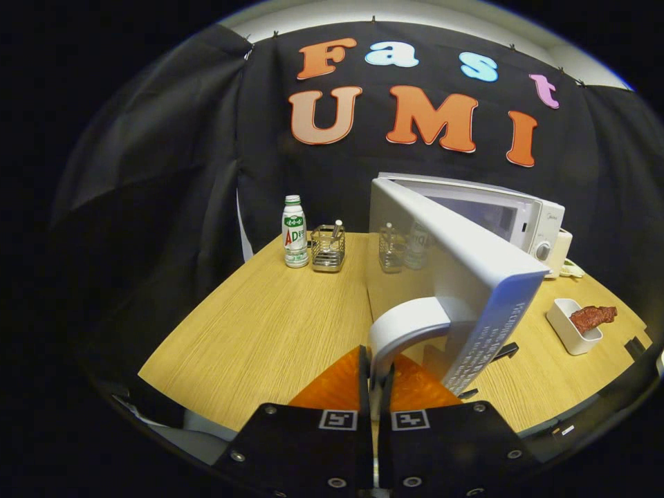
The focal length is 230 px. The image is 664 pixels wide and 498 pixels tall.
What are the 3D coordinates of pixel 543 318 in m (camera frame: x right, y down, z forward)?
(0.406, 0.156, 0.275)

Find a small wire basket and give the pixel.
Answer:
[328, 247]

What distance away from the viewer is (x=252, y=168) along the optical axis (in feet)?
2.873

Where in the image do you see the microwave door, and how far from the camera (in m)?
(463,277), 0.085 m

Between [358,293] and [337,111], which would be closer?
[358,293]

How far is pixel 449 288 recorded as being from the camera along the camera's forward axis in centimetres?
9.6

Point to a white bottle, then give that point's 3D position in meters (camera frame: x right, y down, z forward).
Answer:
(294, 231), at (-0.086, -0.047, 0.519)

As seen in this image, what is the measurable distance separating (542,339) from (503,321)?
344 mm

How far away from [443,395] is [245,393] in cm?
24.0

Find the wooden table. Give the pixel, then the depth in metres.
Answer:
(255, 332), 0.325 metres

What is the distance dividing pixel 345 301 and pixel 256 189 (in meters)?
0.736

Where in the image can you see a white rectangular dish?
(570, 331)

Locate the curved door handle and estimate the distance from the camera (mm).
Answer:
[404,328], 97 mm

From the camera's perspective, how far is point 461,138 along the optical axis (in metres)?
0.642

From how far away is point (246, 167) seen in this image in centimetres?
87.6

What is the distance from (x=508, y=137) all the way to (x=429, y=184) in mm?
683

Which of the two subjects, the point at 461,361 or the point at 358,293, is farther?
the point at 358,293

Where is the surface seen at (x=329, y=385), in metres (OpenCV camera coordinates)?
(-0.005, 0.077, 0.093)

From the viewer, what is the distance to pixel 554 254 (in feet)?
1.213

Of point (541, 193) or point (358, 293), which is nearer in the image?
point (358, 293)

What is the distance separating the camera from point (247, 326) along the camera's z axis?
34.1 centimetres

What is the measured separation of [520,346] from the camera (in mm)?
229

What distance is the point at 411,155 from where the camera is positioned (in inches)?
28.55
